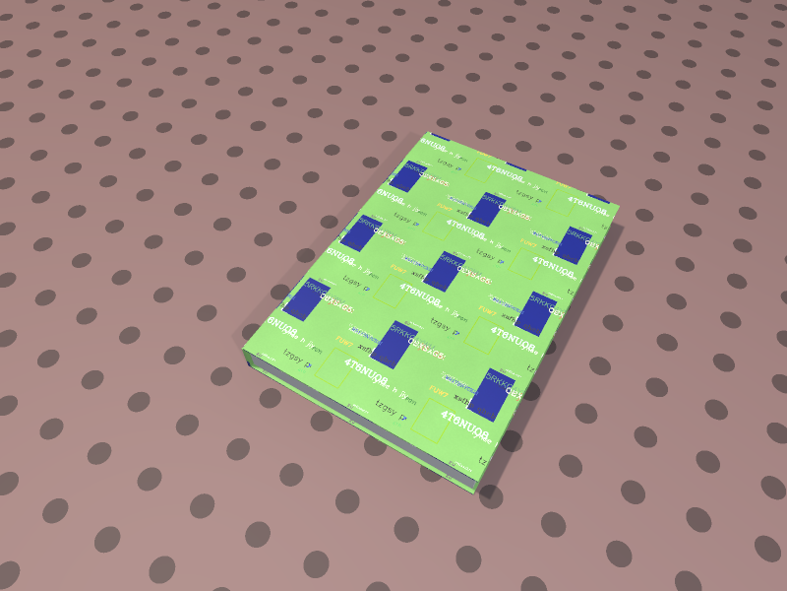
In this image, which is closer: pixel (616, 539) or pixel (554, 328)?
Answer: Pixel (616, 539)
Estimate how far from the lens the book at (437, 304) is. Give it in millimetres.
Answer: Around 324 mm
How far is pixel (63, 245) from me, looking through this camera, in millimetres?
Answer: Around 371 mm
